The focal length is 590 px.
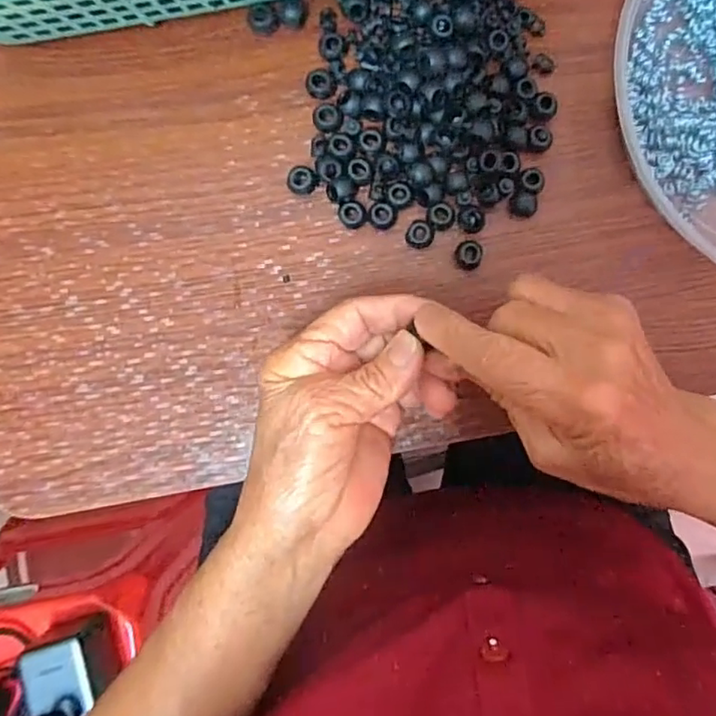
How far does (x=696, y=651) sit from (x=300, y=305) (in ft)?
0.880

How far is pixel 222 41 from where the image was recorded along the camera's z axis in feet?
1.072

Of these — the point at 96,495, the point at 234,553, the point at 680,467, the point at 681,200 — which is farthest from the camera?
the point at 96,495

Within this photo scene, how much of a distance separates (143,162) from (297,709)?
274 millimetres

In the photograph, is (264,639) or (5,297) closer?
(264,639)

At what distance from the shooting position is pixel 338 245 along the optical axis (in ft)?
1.090

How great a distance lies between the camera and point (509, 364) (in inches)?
8.64

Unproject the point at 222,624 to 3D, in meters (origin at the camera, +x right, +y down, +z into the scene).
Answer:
(-0.053, 0.109, 0.278)

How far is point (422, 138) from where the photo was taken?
0.307 metres

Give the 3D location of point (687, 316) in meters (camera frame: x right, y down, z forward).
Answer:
(0.193, -0.025, 0.316)

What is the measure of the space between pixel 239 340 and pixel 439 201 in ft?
0.432

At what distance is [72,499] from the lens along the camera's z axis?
0.340 meters

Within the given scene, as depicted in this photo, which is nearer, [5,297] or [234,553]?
[234,553]

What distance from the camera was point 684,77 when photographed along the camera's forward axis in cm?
30.1

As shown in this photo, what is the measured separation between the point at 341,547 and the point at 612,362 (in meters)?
0.146

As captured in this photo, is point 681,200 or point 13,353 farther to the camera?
point 13,353

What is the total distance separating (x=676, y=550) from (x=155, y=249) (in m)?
0.401

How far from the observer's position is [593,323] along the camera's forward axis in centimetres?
22.2

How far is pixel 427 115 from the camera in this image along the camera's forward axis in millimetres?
304

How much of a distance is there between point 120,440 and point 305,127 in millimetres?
195

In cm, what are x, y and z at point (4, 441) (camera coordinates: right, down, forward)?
(-17.5, 3.8, 34.2)

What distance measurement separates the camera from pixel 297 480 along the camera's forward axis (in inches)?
10.08

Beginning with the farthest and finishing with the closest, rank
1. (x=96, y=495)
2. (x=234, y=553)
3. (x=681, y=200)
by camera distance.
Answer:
(x=96, y=495)
(x=681, y=200)
(x=234, y=553)
